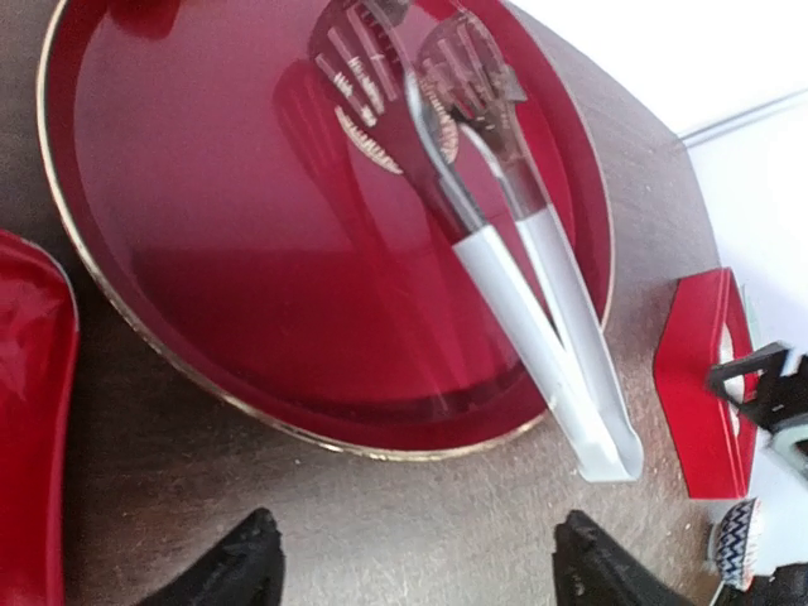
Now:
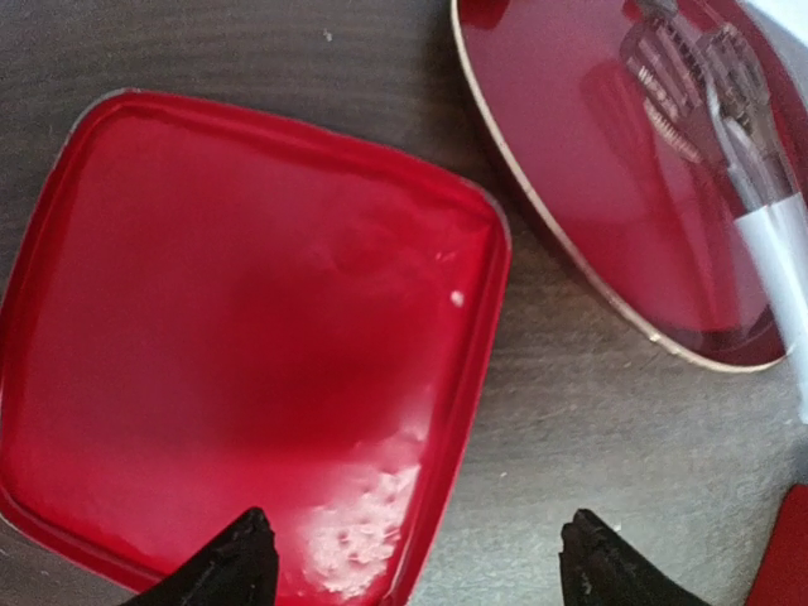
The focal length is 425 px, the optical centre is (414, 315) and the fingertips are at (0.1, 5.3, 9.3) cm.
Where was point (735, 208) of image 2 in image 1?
[449, 231]
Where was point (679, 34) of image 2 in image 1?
[376, 15]
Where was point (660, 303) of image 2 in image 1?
[364, 382]
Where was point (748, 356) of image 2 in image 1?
[490, 422]
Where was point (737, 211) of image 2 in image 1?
[454, 234]
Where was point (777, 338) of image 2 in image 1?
[534, 390]
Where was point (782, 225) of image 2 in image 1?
[530, 247]
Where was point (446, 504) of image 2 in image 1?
out of view
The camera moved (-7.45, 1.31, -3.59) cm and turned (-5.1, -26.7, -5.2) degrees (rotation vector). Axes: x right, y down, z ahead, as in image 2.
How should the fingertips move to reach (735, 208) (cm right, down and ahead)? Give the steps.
Same point in image 1: (449, 231)
Lens distortion: too large to triangulate
Depth by eye ≈ 16.4 cm
Right of the camera ≈ 15.8 cm
Down from the camera ≈ -5.3 cm
Offset = (right, down, depth) − fingertips = (15.8, -5.3, 16.4) − (0.1, 5.3, 9.3) = (15.7, -10.6, 7.1) cm
Between the fingers? no
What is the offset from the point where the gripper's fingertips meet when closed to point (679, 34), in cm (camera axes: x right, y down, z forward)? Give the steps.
Same point in image 1: (376, 15)
Lens distortion: too large to triangulate
Depth by eye ≈ 14.5 cm
Right of the camera ≈ 12.7 cm
Down from the camera ≈ -13.4 cm
Offset = (right, down, depth) − fingertips = (12.7, -13.4, 14.5) − (0.1, 5.3, 9.3) = (12.6, -18.7, 5.2) cm
Between the fingers? no
